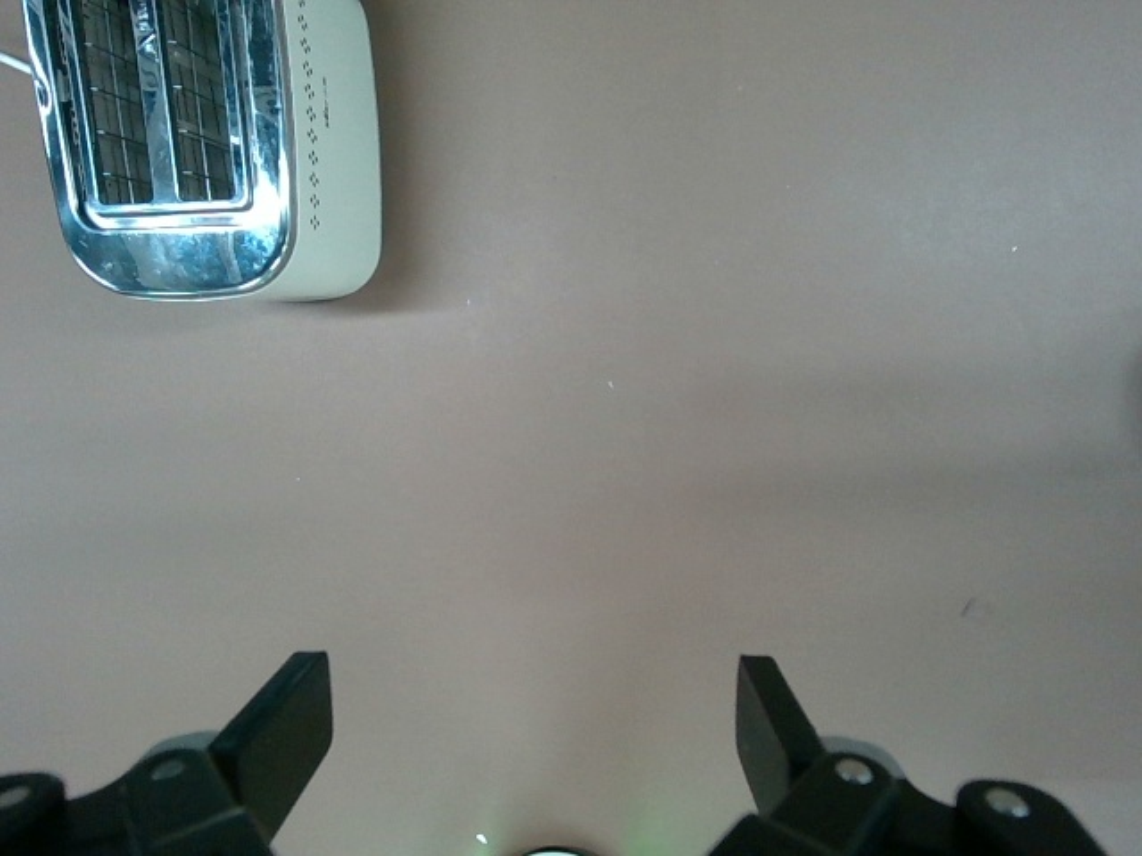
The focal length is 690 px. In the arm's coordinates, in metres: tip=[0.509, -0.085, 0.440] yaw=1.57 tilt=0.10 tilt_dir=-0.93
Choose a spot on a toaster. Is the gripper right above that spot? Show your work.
Toaster: at (211, 132)
Spot straight below the gripper: (604, 432)
Gap right in the image ≈ -0.240 m
Gap up in the image ≈ 0.218 m
Image right, in the arm's axes = (cos(yaw), sin(yaw)) = (cos(1.57), sin(1.57)) = (0.001, 1.000)
Image up, in the arm's axes = (-sin(yaw), cos(yaw)) = (-1.000, 0.001)
Move = gap right * image right + gap up * image up = -0.240 * (0.001, 1.000) + 0.218 * (-1.000, 0.001) = (-0.218, -0.240) m
Goal = tip + move = (0.509, -0.085) + (-0.218, -0.240) = (0.291, -0.325) m
Distance to move = sqrt((-0.218)^2 + (-0.240)^2) = 0.324 m
Lined up (within 0.02 m)? 0.324 >= 0.02, so no
